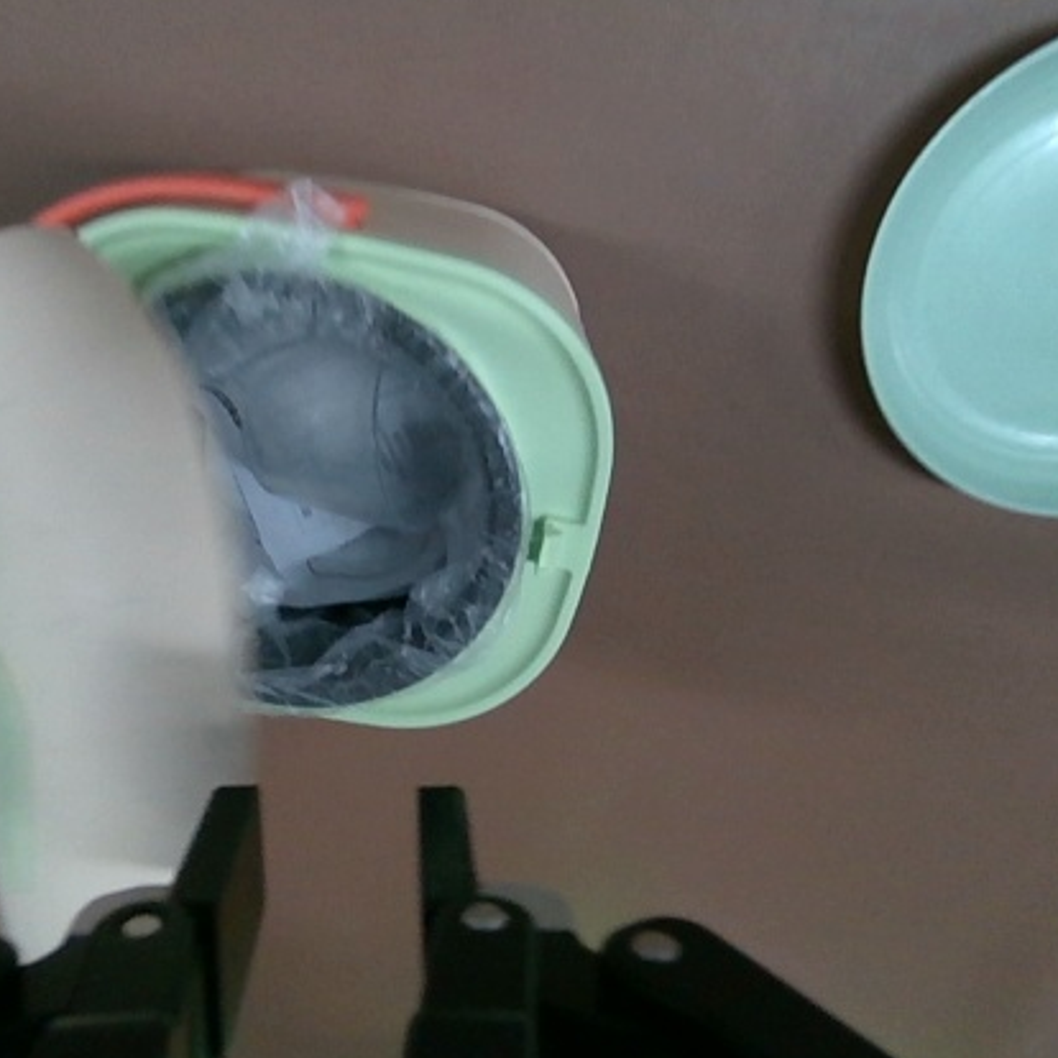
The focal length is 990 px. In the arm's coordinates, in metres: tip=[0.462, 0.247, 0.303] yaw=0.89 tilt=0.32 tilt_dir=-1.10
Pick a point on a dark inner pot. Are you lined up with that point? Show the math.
Dark inner pot: at (348, 512)
Spot straight below the gripper: (437, 463)
Gap right in the image ≈ -0.028 m
Gap up in the image ≈ -0.018 m
Image right, in the arm's axes = (cos(yaw), sin(yaw)) = (cos(0.89), sin(0.89)) = (0.629, 0.777)
Image up, in the arm's axes = (-sin(yaw), cos(yaw)) = (-0.777, 0.629)
Move = gap right × image right + gap up × image up = -0.028 × (0.629, 0.777) + (-0.018) × (-0.777, 0.629) = (-0.004, -0.033) m
New position = tip + move = (0.462, 0.247) + (-0.004, -0.033) = (0.458, 0.214) m
Length of the move = √((-0.004)² + (-0.033)²) = 0.033 m
Lined up (within 0.02 m)? 0.033 ≥ 0.02, so no
